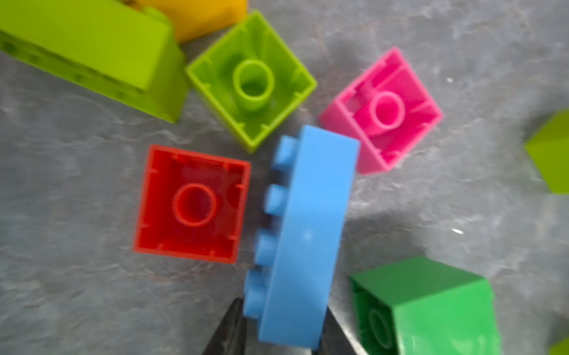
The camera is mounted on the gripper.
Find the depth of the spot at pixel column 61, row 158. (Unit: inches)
3.3 in, roughly.
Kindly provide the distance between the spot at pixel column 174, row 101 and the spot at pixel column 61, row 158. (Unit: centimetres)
roughly 5.0 cm
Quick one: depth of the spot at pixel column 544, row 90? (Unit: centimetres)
About 13.2 cm.
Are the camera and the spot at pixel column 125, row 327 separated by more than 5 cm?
yes
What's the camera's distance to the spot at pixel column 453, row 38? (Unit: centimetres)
That's 12.3 cm.
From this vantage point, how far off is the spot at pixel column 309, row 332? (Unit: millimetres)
Depth: 69 mm.
